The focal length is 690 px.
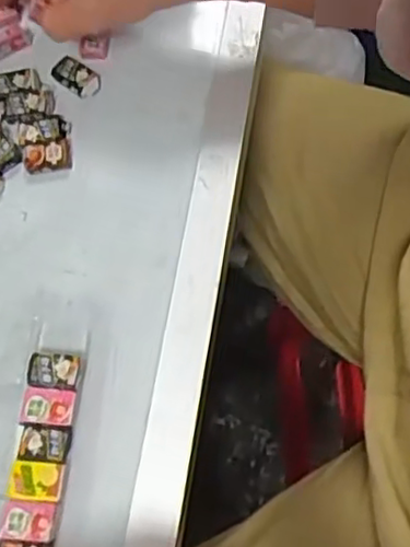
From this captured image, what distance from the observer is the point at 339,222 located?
1.582 feet

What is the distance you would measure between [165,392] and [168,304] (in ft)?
0.149

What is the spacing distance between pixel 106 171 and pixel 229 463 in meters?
0.645

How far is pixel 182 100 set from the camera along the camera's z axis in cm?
42.6

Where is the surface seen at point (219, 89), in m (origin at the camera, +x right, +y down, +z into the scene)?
(0.009, -0.117, 0.427)

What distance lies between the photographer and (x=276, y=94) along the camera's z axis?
0.521 m

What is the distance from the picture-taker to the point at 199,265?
1.292 feet

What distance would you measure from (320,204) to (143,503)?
23.0 centimetres

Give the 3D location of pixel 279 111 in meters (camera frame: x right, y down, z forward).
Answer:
(0.057, -0.124, 0.513)

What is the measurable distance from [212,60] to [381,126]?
0.141 m

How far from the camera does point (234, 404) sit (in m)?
1.003

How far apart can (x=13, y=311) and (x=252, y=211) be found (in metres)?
0.220

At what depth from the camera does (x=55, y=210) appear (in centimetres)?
40.7

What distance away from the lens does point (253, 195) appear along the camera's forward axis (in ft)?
1.770

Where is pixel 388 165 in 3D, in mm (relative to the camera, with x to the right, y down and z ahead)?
(128, -75, 472)

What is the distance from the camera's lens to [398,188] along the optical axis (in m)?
0.462

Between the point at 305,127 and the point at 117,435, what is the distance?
0.253 meters

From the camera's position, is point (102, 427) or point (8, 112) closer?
point (102, 427)

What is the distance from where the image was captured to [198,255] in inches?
15.57

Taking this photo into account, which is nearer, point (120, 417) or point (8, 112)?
point (120, 417)
